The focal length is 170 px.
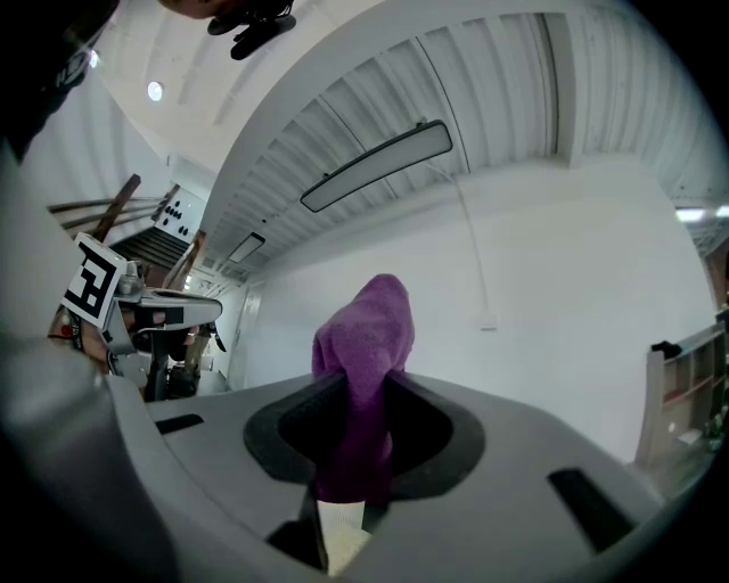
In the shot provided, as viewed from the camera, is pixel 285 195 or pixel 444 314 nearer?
pixel 444 314

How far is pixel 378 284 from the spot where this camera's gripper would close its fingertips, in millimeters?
61

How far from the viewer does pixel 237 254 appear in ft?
7.657

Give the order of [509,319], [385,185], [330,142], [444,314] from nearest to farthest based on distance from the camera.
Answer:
[509,319] < [444,314] < [330,142] < [385,185]

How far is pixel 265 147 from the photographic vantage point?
0.948 meters

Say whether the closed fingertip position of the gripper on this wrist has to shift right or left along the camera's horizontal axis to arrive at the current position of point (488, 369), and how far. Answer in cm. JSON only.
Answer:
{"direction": "right", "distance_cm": 64.7}

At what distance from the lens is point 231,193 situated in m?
1.344

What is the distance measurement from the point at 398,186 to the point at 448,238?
30.03 inches

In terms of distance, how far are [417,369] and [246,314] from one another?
10.623 feet

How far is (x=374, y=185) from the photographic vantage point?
1508 millimetres

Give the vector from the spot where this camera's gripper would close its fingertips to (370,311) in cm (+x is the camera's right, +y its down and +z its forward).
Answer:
(1.1, -3.6, 0.8)

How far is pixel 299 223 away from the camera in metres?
2.140

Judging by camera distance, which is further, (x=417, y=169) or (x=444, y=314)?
(x=417, y=169)

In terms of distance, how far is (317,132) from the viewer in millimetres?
1049

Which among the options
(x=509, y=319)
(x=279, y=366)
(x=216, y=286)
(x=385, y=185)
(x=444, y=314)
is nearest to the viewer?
(x=509, y=319)

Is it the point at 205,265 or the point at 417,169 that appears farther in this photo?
the point at 205,265

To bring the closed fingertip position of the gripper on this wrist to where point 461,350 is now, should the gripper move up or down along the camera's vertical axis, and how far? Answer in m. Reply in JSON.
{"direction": "down", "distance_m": 0.303}

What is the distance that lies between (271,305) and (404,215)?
2.161 m

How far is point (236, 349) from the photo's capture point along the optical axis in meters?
2.732

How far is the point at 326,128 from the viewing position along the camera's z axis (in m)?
1.016

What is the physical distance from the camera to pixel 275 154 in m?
1.211

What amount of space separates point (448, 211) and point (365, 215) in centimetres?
90.4

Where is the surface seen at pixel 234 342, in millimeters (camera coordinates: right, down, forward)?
(-2661, 1149, 2913)

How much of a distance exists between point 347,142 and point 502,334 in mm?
1688

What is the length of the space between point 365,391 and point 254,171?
6.837ft

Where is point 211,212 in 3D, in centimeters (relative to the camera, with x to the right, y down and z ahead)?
(-188.1, -90.4, 159.0)

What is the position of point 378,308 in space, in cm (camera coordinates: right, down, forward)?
(1.0, 1.5, 11.6)
